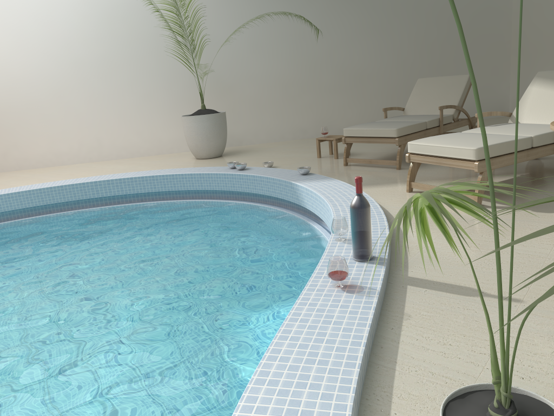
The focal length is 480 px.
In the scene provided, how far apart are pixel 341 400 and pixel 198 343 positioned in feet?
4.02

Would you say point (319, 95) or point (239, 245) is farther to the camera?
point (319, 95)

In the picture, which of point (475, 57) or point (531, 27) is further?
point (475, 57)

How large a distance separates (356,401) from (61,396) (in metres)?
1.42

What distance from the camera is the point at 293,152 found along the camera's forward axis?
6.88m

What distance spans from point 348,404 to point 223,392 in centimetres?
83

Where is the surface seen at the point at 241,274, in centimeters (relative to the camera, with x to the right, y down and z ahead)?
(-25, 46, 333)

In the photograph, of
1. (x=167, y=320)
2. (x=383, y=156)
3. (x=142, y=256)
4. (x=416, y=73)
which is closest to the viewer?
(x=167, y=320)

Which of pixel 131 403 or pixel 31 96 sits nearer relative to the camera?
pixel 131 403

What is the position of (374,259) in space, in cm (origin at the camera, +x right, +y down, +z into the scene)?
(51, 26, 249)

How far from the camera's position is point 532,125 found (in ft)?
13.4

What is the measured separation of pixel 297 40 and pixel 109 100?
321 centimetres

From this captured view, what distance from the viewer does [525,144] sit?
3603 mm

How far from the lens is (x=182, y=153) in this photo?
7.95m

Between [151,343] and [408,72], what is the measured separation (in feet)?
23.2

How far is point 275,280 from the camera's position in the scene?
3189 mm

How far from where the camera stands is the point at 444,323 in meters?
1.96

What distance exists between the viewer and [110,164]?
7.45m

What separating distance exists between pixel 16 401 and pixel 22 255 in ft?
7.86

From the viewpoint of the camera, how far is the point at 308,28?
785 centimetres

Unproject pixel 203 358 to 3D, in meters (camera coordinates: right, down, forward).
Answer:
(-0.36, 0.74, 2.35)

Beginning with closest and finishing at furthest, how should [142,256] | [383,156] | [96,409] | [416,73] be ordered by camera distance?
[96,409] < [142,256] < [383,156] < [416,73]

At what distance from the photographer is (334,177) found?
4.92 metres
